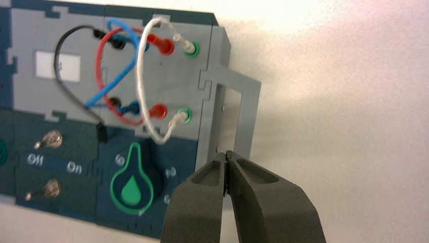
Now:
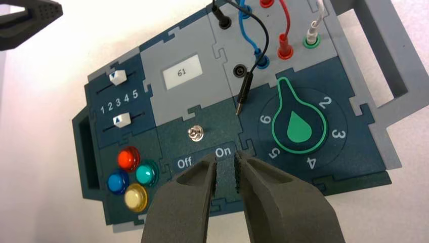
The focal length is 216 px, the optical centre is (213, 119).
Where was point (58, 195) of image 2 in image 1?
out of view
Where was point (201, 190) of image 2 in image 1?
on the gripper
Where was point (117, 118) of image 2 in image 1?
out of view
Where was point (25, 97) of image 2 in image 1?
out of view
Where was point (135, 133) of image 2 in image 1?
out of view
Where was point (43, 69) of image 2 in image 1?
out of view
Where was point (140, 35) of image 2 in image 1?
out of view
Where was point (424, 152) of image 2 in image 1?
[265, 93]
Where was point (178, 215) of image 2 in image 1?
on the gripper
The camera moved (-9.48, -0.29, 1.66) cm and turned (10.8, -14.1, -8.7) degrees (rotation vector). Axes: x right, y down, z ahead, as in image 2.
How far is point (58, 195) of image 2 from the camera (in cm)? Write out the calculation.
Match in image 1: out of view, so can't triangulate
Depth by eye: about 45.8 cm
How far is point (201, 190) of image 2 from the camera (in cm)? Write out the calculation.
Match in image 1: it moves with the camera, so can't triangulate
Depth by eye: about 8.3 cm
